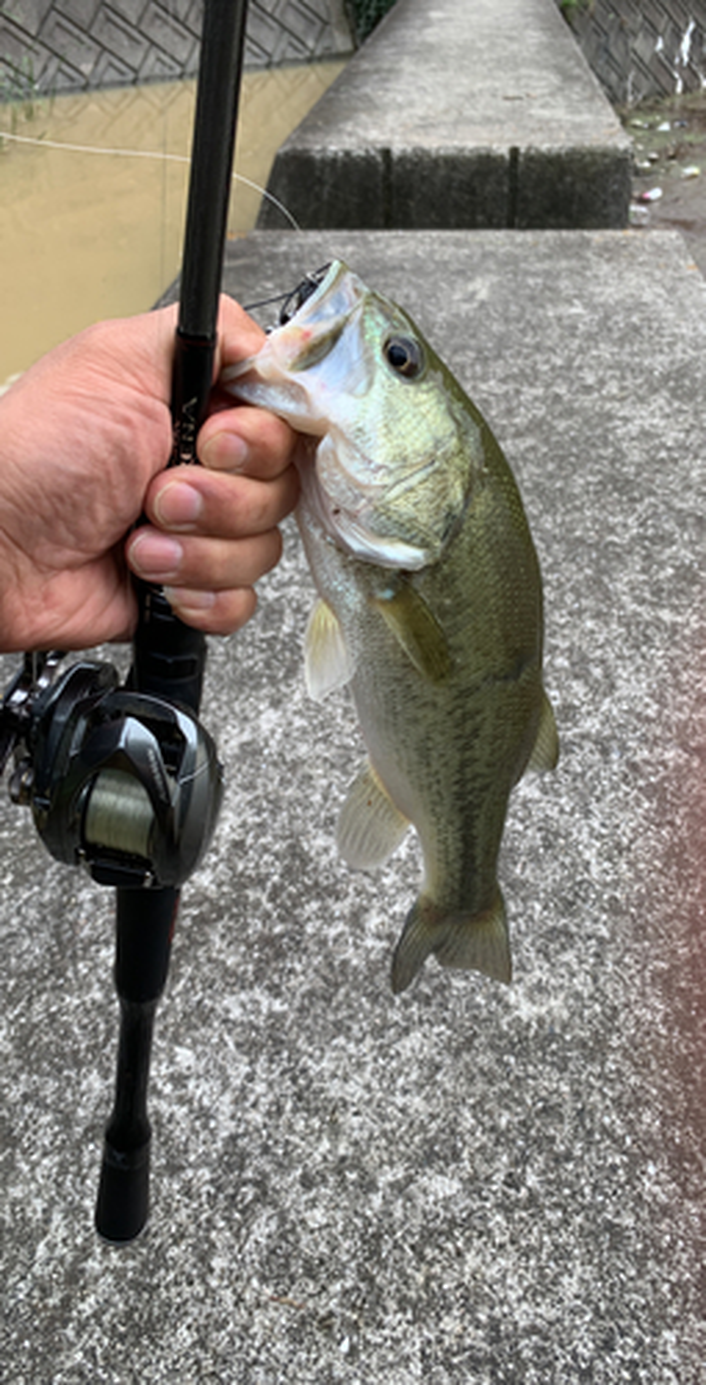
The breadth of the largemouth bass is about 3.0 inches.
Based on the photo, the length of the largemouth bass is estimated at 9.4 inches.
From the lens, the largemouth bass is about 16.0 inches away.
